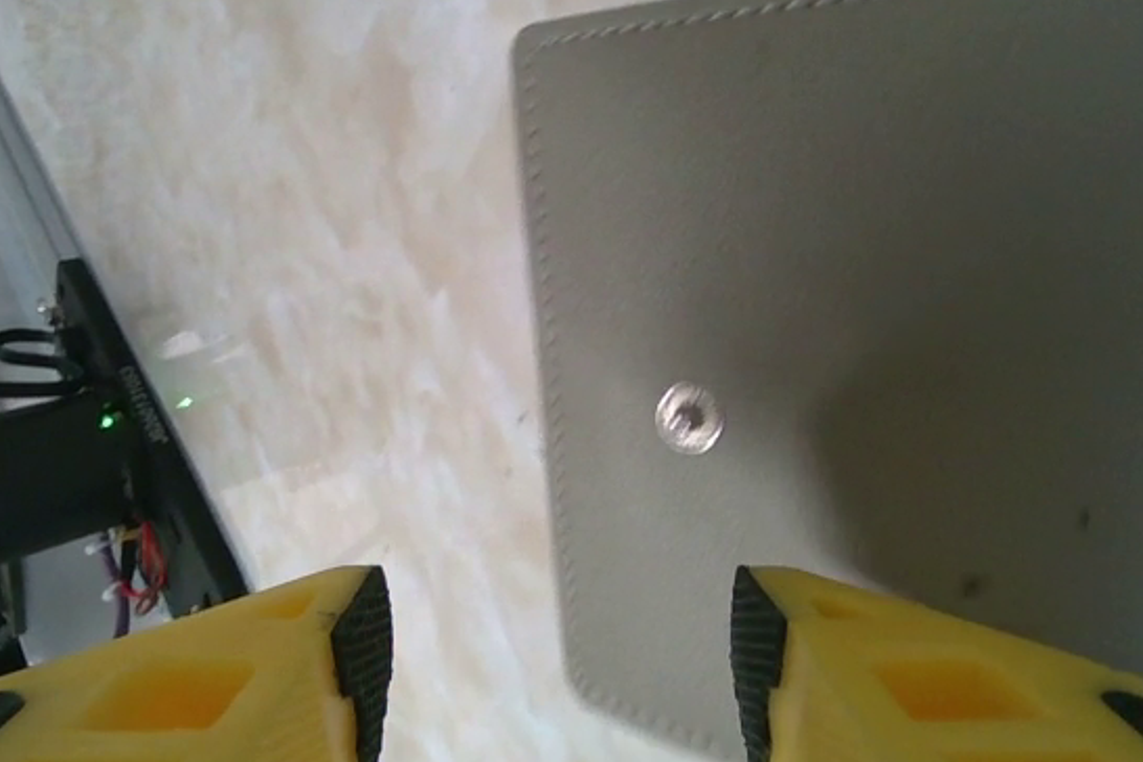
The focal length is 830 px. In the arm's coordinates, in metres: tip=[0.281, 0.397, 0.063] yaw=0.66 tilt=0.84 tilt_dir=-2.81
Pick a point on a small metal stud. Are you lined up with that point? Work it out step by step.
Small metal stud: at (683, 417)
Spot straight below the gripper: (698, 531)
Offset right in the picture ≈ -0.003 m
Offset up in the picture ≈ 0.016 m
Picture right, in the arm's axes = (cos(yaw), sin(yaw)) = (cos(0.66), sin(0.66)) = (0.790, 0.613)
Picture up, in the arm's axes = (-sin(yaw), cos(yaw)) = (-0.613, 0.790)
Move = offset right × picture right + offset up × picture up = -0.003 × (0.790, 0.613) + 0.016 × (-0.613, 0.790) = (-0.012, 0.011) m
Target = tip + move = (0.281, 0.397) + (-0.012, 0.011) = (0.269, 0.408) m
Length of the move = √((-0.012)² + 0.011²) = 0.016 m
Lined up (within 0.02 m)? 0.016 < 0.02, so yes
